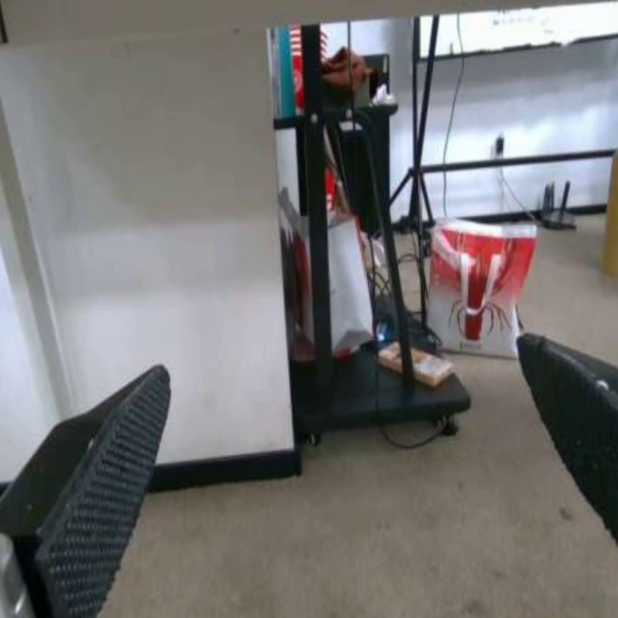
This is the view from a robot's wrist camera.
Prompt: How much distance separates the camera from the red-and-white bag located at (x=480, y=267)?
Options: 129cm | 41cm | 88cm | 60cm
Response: 129cm

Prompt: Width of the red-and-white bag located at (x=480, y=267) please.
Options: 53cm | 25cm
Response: 25cm

